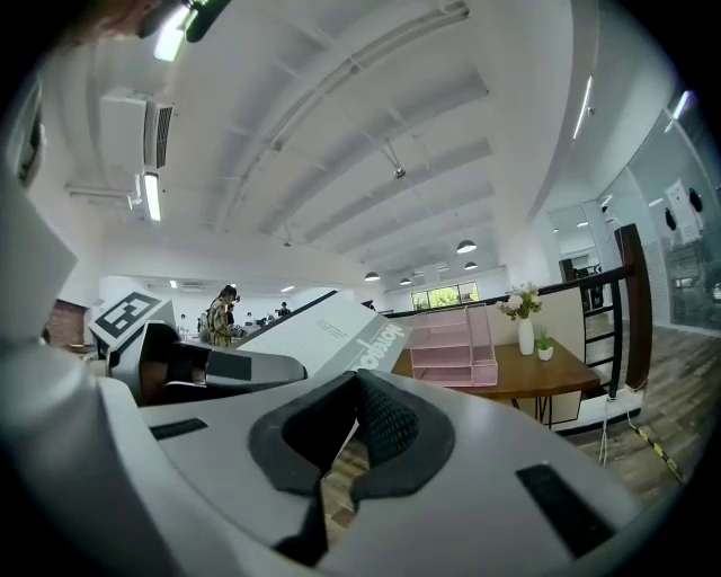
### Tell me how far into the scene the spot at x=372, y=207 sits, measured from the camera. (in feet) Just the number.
14

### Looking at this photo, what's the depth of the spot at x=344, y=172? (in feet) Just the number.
9

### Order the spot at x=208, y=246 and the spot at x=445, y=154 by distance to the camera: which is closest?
spot at x=445, y=154

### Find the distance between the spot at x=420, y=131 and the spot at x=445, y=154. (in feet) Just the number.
4

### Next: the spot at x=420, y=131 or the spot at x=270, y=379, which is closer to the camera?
spot at x=270, y=379

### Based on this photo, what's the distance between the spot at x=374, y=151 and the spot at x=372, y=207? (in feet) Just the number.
6

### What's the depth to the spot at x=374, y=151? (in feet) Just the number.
8

